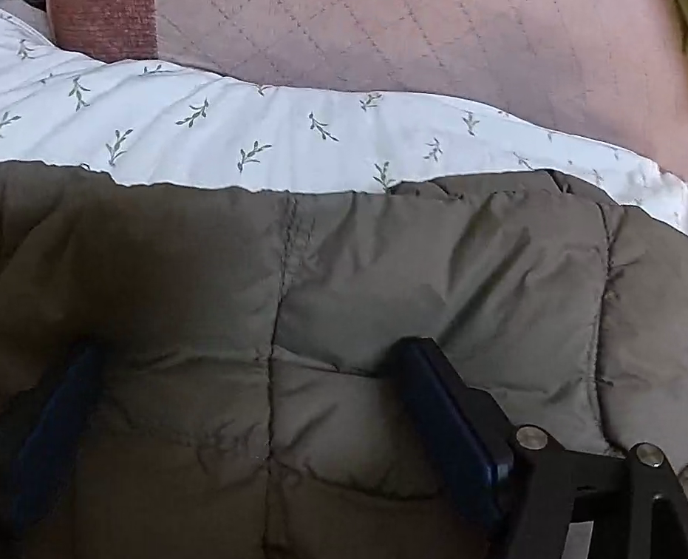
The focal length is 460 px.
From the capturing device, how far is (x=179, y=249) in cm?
11.2

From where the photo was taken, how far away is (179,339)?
0.360 feet

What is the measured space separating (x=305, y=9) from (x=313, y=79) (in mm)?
52

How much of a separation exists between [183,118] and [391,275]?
18.3 cm

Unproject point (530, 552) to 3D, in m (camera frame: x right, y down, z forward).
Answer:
(0.029, 0.040, 0.055)

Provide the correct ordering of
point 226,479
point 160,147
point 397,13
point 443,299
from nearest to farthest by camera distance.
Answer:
point 226,479
point 443,299
point 160,147
point 397,13

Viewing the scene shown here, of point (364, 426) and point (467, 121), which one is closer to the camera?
point (364, 426)

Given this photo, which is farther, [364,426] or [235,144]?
[235,144]

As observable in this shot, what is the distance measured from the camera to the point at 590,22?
271 millimetres

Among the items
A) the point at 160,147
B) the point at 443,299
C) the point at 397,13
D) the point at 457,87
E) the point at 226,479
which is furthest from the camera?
the point at 457,87

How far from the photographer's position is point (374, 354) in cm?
11.9

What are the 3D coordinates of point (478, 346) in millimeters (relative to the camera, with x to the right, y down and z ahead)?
(38, 19, 123)

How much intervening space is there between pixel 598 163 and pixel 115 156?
365mm

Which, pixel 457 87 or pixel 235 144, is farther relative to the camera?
pixel 457 87

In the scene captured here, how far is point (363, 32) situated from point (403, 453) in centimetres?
25.8

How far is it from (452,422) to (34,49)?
327mm

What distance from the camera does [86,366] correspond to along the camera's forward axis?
9.3 cm

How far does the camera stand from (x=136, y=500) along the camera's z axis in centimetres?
9.1

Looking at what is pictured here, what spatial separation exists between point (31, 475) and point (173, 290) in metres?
0.059

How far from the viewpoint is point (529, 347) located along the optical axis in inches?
4.80

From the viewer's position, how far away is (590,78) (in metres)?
0.306

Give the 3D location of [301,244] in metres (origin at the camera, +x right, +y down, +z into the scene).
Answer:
(-0.011, -0.009, 0.121)

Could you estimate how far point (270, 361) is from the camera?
11.5cm
